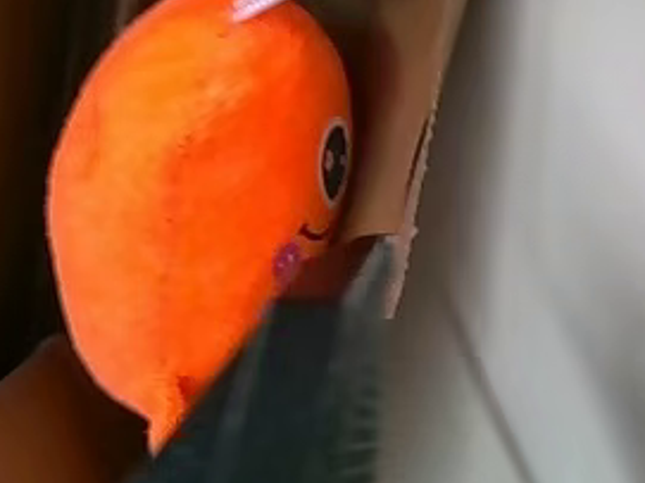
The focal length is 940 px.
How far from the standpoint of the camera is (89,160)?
14.8 centimetres

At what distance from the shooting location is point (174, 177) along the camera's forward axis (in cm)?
14.2

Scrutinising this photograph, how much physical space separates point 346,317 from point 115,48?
8.9 cm

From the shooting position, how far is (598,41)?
0.444 feet

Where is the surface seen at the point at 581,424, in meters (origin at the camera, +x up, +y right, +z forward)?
(-0.027, 0.038, 0.135)

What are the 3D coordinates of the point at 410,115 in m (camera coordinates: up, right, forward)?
(0.019, 0.013, 0.137)

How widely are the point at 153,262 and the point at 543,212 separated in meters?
0.060

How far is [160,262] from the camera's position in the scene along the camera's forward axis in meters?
0.146

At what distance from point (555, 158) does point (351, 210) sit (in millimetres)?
33

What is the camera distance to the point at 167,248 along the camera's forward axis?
14.5 cm

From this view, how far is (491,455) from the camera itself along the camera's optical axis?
0.156 metres

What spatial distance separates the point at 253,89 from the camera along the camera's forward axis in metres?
0.142

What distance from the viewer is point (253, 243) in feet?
0.479

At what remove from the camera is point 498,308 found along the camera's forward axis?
15.5cm

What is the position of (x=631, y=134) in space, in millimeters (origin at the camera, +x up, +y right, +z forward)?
(15, 44, 128)
